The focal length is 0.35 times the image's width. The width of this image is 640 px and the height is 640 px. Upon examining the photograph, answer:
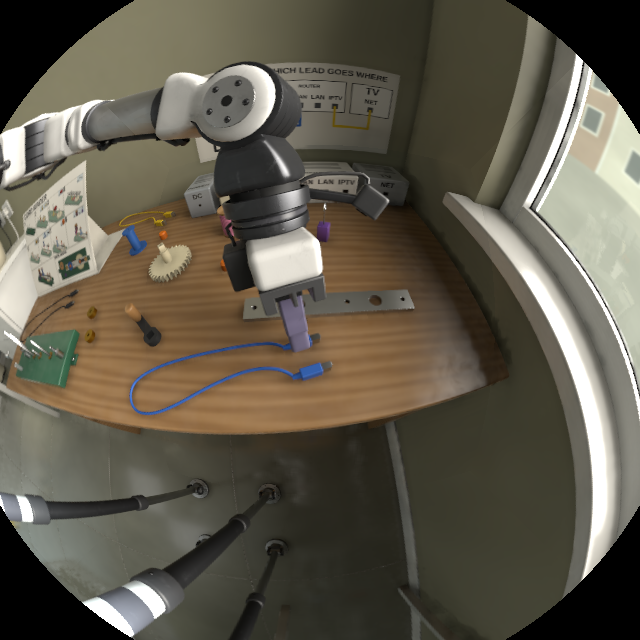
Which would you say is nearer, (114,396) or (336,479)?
(114,396)

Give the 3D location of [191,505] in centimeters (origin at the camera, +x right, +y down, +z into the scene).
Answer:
(-58.3, 84.1, 63.9)

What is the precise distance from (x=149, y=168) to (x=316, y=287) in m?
0.707

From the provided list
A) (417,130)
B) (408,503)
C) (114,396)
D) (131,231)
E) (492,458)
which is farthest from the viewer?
(408,503)

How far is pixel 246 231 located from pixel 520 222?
497 millimetres

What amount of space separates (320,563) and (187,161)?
1542 mm

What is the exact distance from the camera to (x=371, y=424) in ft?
2.821

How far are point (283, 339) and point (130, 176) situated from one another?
2.365 feet

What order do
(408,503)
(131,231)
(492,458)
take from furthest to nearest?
(408,503)
(131,231)
(492,458)

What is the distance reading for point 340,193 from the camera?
0.506ft

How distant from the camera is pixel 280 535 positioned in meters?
0.616

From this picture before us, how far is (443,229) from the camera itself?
0.452 metres

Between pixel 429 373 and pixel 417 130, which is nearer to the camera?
pixel 429 373

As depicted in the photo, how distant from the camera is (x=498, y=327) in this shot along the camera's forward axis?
1.060ft

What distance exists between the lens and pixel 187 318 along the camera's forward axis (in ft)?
0.974

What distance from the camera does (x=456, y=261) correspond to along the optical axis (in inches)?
16.84

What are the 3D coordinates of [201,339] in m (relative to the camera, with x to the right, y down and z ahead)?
(-0.165, 0.027, 0.280)

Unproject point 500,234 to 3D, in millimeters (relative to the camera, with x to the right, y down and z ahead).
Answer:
(306, -145, 270)

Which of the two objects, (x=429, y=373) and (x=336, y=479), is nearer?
(x=429, y=373)

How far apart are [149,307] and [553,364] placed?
1.994 feet

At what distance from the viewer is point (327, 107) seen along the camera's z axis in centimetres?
38.7

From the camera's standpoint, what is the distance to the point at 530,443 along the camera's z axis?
0.711 ft

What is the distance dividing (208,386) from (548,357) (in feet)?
1.427
